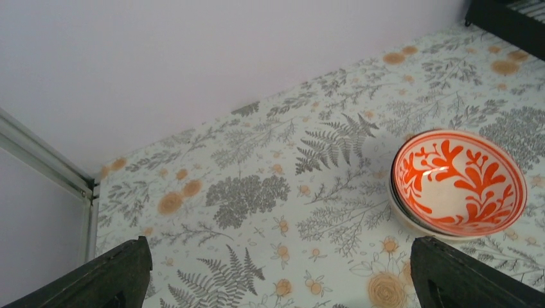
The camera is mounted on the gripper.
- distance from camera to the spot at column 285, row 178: 42cm
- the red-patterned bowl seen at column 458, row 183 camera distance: 31cm
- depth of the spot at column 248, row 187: 43cm
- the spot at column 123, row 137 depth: 50cm
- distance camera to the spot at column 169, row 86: 46cm
